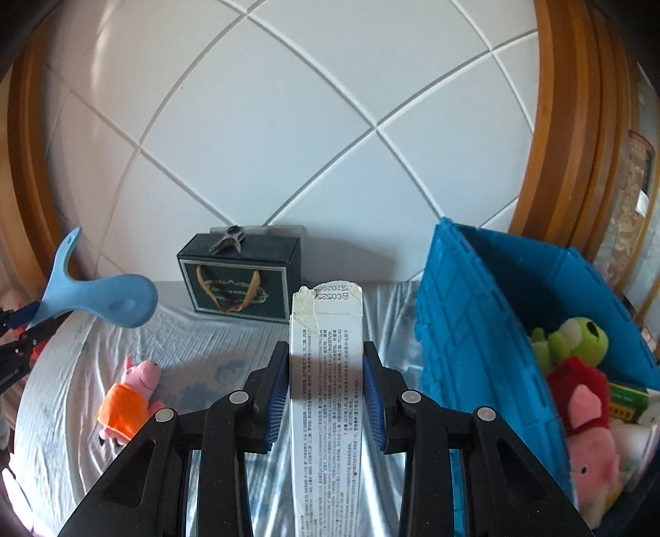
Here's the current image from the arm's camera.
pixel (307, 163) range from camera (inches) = 21.2
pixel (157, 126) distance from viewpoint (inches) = 17.1
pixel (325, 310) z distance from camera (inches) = 4.4
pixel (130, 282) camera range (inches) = 6.6
